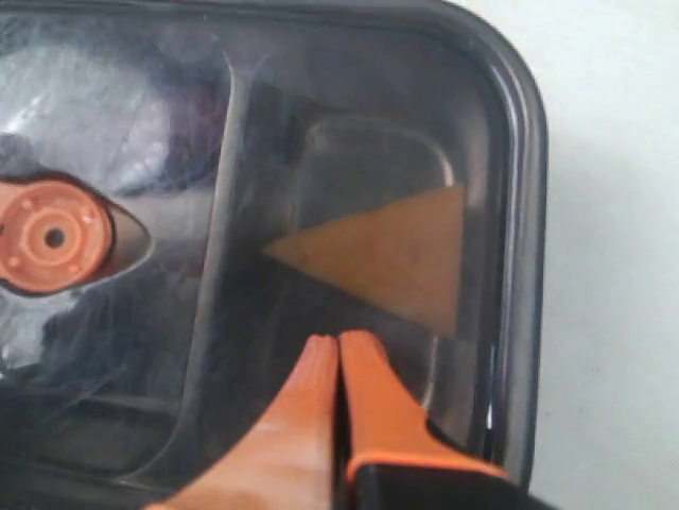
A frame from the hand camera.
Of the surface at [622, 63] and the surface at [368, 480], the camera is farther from the surface at [622, 63].
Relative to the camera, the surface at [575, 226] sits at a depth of 19.1 cm.
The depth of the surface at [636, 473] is 17.8 cm.
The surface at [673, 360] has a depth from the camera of 18.2 cm.
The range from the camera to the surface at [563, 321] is 18.7 cm.
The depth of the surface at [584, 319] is 18.6 cm.
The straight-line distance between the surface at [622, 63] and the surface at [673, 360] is 10.9 cm.
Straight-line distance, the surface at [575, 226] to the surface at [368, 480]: 15.4 cm.
